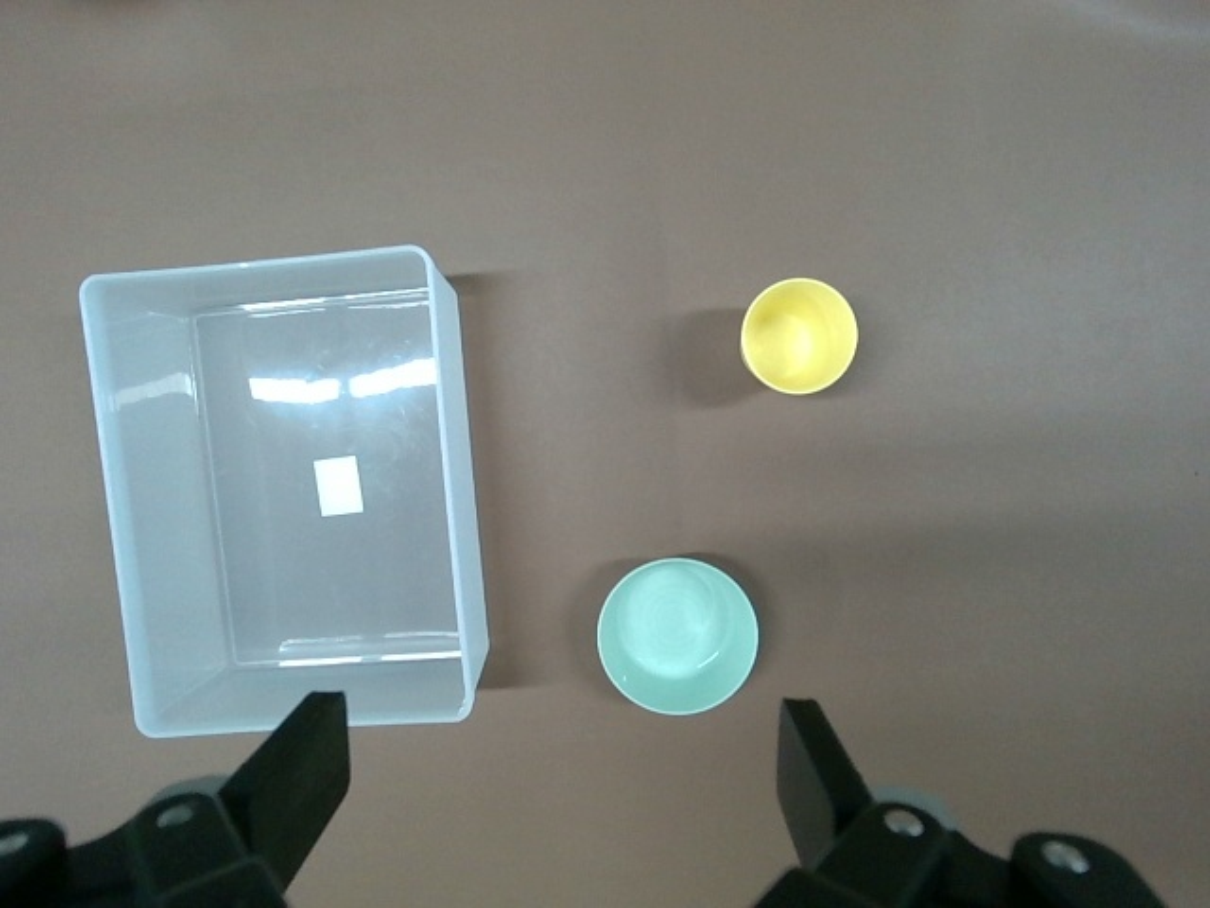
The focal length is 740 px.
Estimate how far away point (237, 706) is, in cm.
53.7
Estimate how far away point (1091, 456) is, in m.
0.567
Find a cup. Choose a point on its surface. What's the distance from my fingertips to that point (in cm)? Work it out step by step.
Where the fingertips would meet: at (564, 739), depth ≈ 16.4 cm
Cup: at (800, 326), depth ≈ 56.3 cm
Forward = object depth - fingertip depth = 56.3 - 16.4 = 39.9 cm
Right of the fingertips ≈ 15.6 cm
Down from the fingertips ≈ -16.7 cm
Total distance = sqrt(forward^2 + right^2 + down^2) = sqrt(39.9^2 + 15.6^2 + (-16.7)^2) = 46.0 cm
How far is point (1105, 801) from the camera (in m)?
0.586
